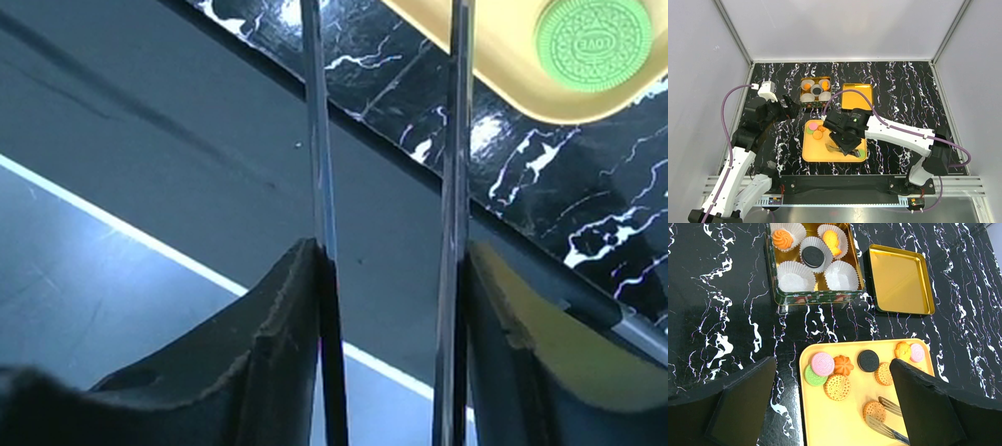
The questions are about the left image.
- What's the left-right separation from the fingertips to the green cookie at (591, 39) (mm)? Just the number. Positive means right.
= 78
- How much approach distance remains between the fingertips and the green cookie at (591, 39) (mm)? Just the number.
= 124
